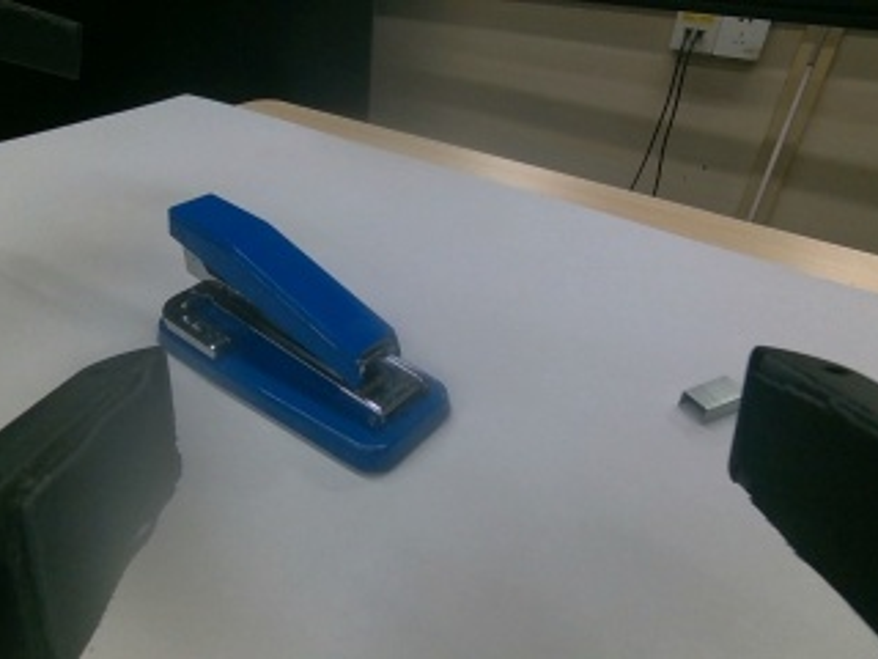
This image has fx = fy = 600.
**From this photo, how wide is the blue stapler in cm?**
5.8 cm

